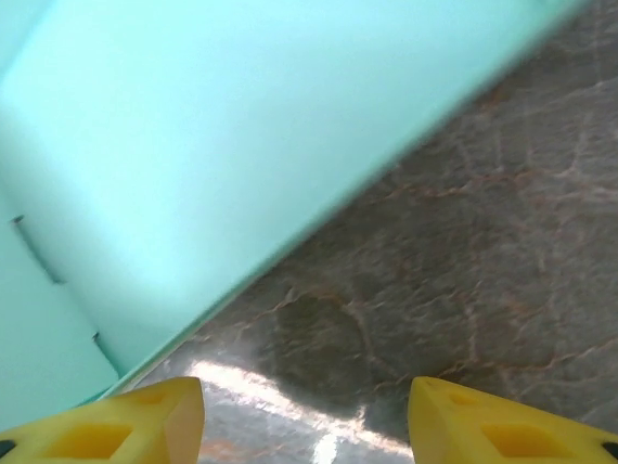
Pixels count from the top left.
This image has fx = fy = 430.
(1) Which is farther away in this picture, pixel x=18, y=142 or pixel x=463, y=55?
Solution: pixel x=18, y=142
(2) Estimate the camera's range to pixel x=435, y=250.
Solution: 9.5 centimetres
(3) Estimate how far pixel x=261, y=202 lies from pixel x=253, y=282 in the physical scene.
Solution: 2.1 centimetres
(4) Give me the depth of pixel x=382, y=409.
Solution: 10.1 centimetres
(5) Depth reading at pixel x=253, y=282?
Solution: 11.0 centimetres
